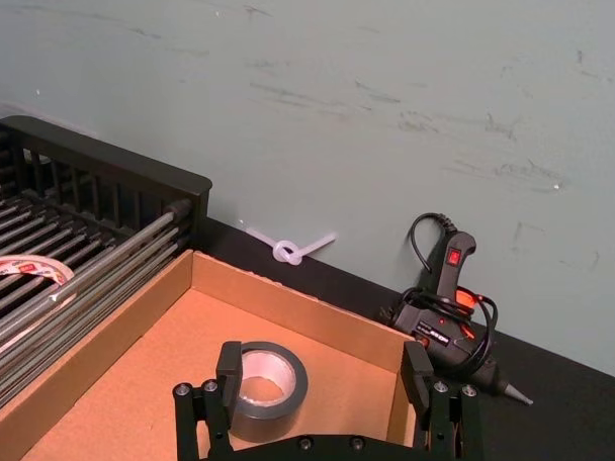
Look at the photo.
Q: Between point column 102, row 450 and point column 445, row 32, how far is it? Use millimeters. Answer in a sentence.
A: The distance is about 350 mm.
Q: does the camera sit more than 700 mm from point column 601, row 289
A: no
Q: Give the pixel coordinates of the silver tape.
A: column 257, row 388
